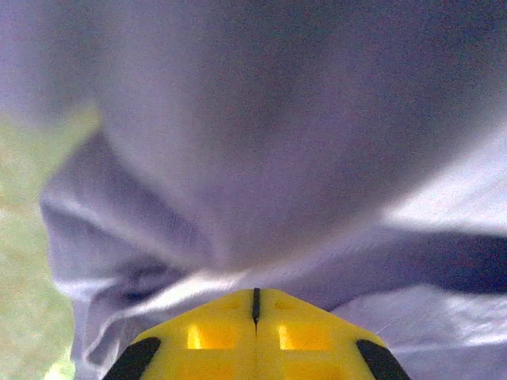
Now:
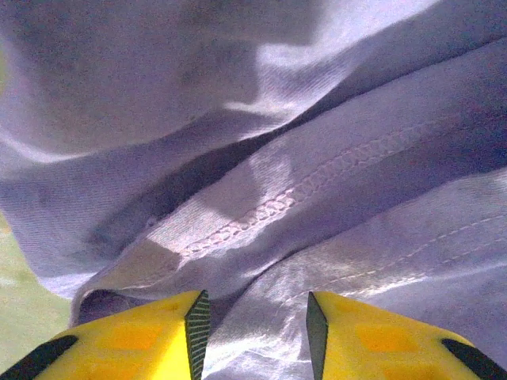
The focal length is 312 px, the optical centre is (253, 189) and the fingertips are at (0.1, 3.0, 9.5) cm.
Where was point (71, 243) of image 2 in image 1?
[104, 264]
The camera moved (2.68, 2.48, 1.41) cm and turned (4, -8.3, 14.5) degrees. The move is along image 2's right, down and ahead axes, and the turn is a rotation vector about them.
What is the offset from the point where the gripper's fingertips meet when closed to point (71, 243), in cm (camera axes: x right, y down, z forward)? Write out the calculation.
Match in image 1: (104, 264)
Lens distortion: small
With the camera's turn undone = (104, 264) rotated by (-4, 8.3, -14.5) degrees = (178, 311)
Parallax in x = 178 - 71 = 107 px
Pixels from centre = 178 - 253 = -75 px
Depth = (focal length * move right - pixels from centre * move ahead) / parallax = (312 * 2.68 - (-75) * 1.41) / 107 = (836.16 - (-105.75)) / 107 = 941.91 / 107 = 8.8 cm
Right of the camera = (x - centre x) * depth / focal length = (71 - 253) * 8.8 / 312 = -5.1 cm
Down from the camera = (y - centre y) * depth / focal length = (243 - 189) * 8.8 / 312 = 1.5 cm
From the fingertips = (right, down, depth) - fingertips = (-5.1, 1.5, 8.8) - (0.1, 3.0, 9.5) = (-5.2, -1.5, -0.7) cm
Between the fingers? no
